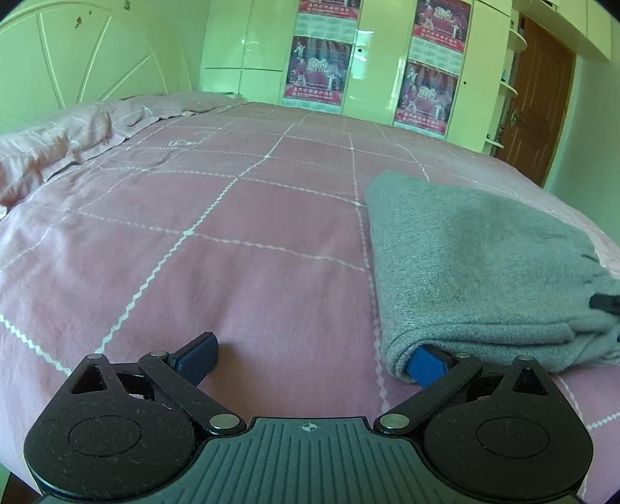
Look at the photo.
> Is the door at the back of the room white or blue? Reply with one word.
Brown
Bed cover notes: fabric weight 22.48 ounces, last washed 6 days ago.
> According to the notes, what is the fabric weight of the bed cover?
22.48 ounces
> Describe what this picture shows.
A black gripper reaches over a bed with a pink quilted cover and touches a folded grey-green cloth, with pale green cupboards and a door in the background.
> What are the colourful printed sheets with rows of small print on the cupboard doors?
They look like posters or wall calendars.
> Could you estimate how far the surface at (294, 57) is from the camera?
59.7 inches
